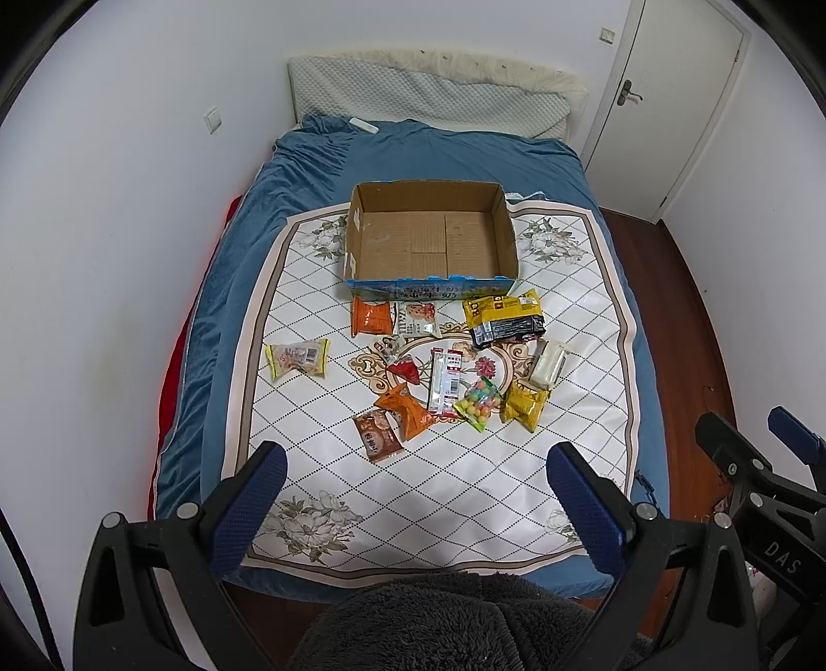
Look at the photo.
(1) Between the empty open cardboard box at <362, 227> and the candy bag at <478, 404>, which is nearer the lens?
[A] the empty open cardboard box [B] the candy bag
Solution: [B] the candy bag
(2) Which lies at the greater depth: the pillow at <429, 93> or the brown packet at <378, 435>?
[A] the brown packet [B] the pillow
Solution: [B] the pillow
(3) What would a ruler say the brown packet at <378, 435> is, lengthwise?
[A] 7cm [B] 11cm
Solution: [A] 7cm
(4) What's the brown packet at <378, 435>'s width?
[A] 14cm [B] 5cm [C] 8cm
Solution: [B] 5cm
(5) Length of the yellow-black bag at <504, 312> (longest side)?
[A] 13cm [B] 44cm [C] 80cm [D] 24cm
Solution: [A] 13cm
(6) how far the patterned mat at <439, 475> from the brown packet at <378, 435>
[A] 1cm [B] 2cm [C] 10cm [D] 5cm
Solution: [C] 10cm
